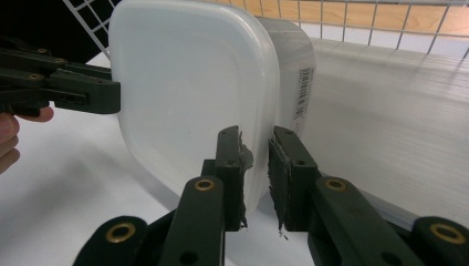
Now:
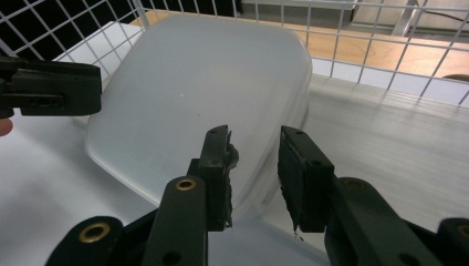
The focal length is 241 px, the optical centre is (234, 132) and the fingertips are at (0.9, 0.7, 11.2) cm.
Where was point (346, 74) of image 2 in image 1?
[385, 41]
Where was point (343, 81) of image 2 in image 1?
[381, 48]
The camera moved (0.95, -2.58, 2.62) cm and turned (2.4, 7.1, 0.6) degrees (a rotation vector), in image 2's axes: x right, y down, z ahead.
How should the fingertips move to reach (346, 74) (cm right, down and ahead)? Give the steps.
In image 1: (385, 41)
Lens distortion: small
Without the rotation = (385, 41) rotated by (-2.4, -7.1, -0.6) degrees = (344, 57)
Disparity in y = 57 − 74 = -17 px
Pixels from centre = 57 − 132 = -75 px
Depth = (focal length × move down − pixels from centre × move ahead) / disparity = (241 × (-2.58) − (-75) × 2.62) / (-17) = (-621.78 − (-196.5)) / (-17) = -425.28 / (-17) = 25.0 cm
Right of the camera = (x − centre x) × depth / focal length = (346 − 234) × 25.0 / 241 = 11.6 cm
Down from the camera = (y − centre y) × depth / focal length = (74 − 132) × 25.0 / 241 = -6.0 cm
Offset = (right, down, depth) − fingertips = (11.6, -6.0, 25.0) − (0.9, 0.7, 11.2) = (10.7, -6.7, 13.8) cm
Would the fingertips close on that exact spot? no
